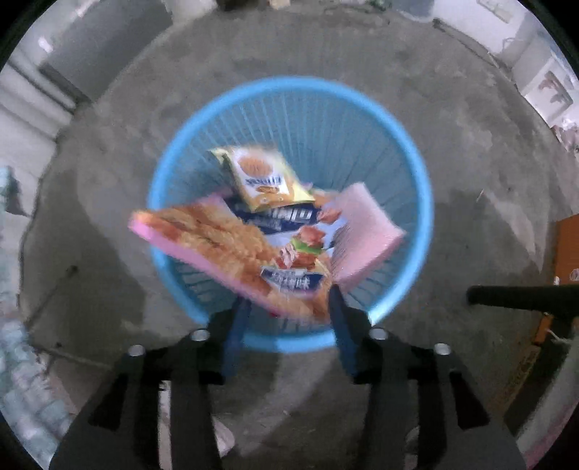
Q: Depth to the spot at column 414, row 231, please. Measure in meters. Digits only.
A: 0.156
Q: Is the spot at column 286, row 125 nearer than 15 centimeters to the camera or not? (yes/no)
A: no
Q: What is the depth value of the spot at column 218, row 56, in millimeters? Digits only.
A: 444
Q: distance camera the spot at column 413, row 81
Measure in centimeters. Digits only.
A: 41.2
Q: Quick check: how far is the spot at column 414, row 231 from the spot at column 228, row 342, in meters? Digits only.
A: 0.154
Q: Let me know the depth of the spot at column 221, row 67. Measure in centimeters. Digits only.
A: 43.4
